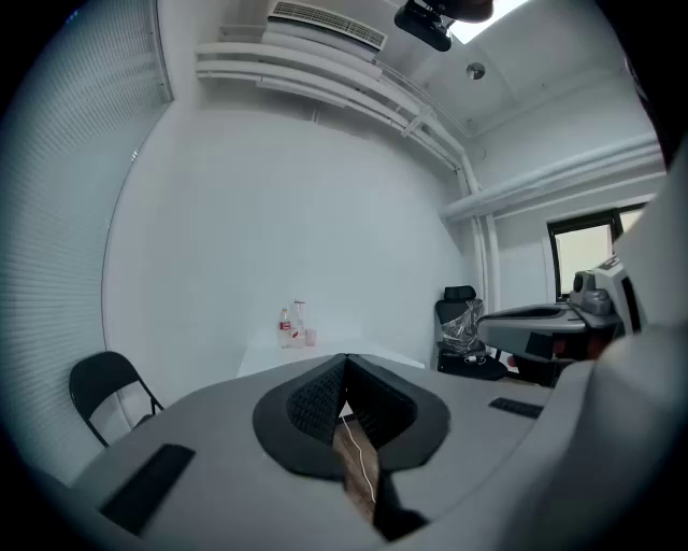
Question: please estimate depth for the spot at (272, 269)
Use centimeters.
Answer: 97 cm

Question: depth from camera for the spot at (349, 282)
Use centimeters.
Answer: 121 cm

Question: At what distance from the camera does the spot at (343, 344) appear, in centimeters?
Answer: 103 cm

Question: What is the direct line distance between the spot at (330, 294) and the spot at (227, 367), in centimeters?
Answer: 83 cm

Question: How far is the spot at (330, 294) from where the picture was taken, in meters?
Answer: 1.13 m

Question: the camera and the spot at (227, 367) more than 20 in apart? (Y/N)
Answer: Y

